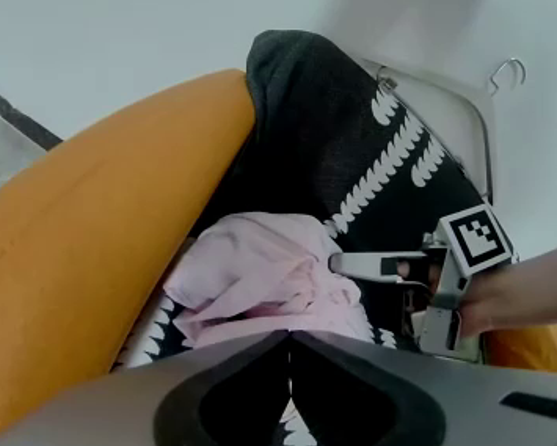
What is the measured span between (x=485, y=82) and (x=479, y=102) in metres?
0.040

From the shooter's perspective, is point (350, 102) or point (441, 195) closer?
point (350, 102)

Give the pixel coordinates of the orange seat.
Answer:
(18, 286)

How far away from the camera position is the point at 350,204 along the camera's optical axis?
15.66 inches

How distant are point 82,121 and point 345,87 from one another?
0.607m

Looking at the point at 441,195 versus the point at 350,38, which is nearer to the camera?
the point at 350,38

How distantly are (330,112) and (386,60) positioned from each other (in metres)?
0.140

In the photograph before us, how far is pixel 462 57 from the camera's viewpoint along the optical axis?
0.936 ft

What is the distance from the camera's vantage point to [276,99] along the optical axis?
304 millimetres

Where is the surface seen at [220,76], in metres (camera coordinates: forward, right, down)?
(0.270, -0.075, -0.188)

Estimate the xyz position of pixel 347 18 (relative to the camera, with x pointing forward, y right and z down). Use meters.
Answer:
(0.288, 0.105, -0.318)

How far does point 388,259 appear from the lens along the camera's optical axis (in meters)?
0.224

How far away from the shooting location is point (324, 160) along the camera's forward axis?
1.177 feet

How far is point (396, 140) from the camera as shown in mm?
348

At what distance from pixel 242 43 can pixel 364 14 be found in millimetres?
202

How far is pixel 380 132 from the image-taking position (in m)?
0.342

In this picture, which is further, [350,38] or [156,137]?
[350,38]

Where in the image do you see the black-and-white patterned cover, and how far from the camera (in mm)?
(386,156), 359 mm

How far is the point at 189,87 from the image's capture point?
214 mm
